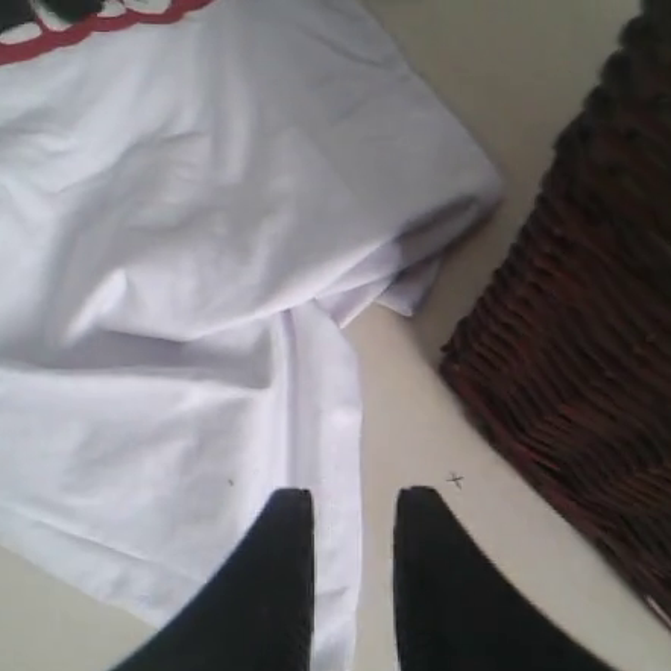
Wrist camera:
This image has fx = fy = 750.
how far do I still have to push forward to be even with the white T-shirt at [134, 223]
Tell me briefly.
About 32.9 cm along the axis.
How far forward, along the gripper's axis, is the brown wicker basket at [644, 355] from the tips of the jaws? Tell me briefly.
Estimated 14.8 cm.
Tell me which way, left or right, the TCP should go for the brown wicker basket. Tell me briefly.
It's right for the brown wicker basket.
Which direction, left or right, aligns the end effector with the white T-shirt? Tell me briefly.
Left!
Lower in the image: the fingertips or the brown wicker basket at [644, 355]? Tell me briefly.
In the image, the fingertips appear lower than the brown wicker basket at [644, 355].
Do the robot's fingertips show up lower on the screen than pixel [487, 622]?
No.
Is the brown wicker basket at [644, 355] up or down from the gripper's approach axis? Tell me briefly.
Move the gripper down.
